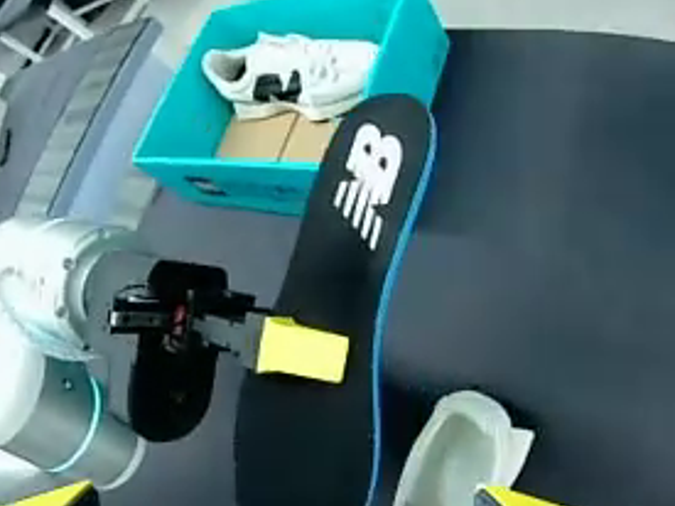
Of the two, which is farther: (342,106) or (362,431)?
(342,106)

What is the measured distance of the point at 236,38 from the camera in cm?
80.7

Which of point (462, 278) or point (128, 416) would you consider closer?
point (128, 416)

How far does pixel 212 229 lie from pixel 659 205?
1.996ft

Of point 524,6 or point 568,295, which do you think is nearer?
point 568,295

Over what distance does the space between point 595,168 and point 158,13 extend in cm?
332.3

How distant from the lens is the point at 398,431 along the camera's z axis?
0.513 metres

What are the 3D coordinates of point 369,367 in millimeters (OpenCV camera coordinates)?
(15, 51, 228)

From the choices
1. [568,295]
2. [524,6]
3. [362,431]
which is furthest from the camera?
[524,6]

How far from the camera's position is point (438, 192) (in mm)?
602

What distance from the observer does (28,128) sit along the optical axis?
1.435 metres

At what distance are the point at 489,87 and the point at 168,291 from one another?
515 millimetres

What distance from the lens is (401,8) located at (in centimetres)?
55.6

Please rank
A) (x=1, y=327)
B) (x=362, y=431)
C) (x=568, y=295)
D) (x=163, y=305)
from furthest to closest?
(x=568, y=295) → (x=1, y=327) → (x=163, y=305) → (x=362, y=431)

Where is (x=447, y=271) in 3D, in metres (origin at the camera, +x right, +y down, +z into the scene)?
(0.121, 0.019, 0.558)

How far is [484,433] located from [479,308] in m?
0.160

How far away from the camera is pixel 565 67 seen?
0.579 metres

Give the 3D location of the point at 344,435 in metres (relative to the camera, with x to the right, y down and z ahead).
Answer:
(0.004, 0.085, 0.229)

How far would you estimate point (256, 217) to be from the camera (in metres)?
0.733

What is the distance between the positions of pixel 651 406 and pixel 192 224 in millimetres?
681

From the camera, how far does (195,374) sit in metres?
0.306

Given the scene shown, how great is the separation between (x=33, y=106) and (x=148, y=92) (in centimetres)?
55.7

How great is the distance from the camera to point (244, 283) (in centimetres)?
69.5
